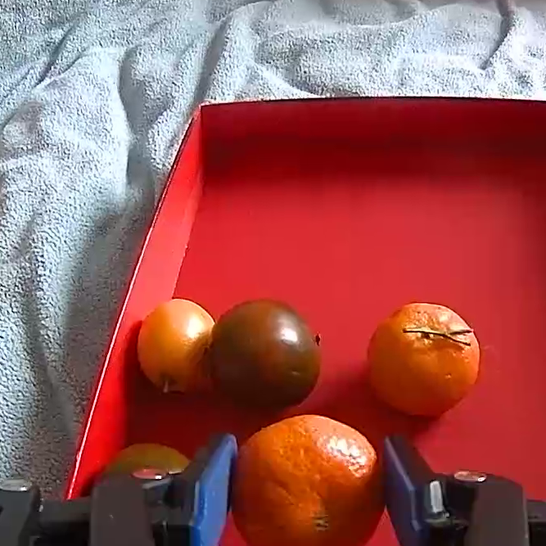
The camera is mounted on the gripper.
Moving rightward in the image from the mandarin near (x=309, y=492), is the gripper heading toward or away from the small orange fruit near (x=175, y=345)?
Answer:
away from
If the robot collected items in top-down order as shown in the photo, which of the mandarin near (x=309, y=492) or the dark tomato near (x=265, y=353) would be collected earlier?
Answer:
the dark tomato
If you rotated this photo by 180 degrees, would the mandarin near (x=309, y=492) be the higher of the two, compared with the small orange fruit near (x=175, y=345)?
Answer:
yes
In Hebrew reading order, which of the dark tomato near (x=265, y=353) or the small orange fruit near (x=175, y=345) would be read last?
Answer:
the small orange fruit
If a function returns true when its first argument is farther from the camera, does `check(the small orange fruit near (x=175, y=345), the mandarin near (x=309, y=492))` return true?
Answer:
yes
